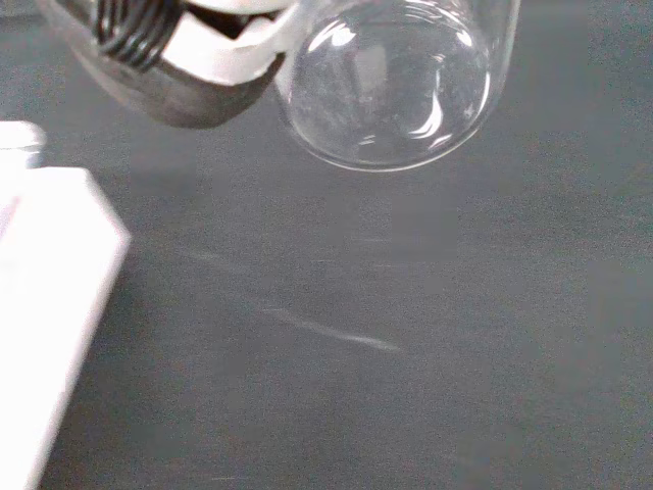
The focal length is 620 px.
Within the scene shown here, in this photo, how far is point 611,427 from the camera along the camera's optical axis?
0.773 ft

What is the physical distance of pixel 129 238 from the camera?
31.8 cm

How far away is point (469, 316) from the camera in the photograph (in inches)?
10.62

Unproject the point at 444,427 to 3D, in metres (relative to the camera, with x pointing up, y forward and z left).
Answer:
(-0.070, 0.242, -0.044)

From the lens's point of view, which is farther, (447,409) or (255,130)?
(255,130)

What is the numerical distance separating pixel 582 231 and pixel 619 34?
15.6 centimetres

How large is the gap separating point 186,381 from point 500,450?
0.426 ft

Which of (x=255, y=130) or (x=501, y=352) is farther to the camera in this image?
(x=255, y=130)

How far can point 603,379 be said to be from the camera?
24.7cm

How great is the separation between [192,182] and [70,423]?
137 millimetres

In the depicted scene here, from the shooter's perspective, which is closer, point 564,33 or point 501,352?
point 501,352

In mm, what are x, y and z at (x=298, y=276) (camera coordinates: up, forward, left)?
(-14, 292, 15)

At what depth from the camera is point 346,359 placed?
0.865ft

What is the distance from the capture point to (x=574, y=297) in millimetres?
270

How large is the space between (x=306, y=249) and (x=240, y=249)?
0.033 metres

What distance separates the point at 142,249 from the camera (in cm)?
31.2

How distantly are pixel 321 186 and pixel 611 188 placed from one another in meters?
0.142

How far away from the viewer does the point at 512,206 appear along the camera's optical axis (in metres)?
0.304

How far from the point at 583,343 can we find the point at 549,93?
157 mm

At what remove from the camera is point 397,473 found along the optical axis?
233 millimetres

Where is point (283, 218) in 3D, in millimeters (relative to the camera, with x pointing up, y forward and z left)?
(14, 315, 23)
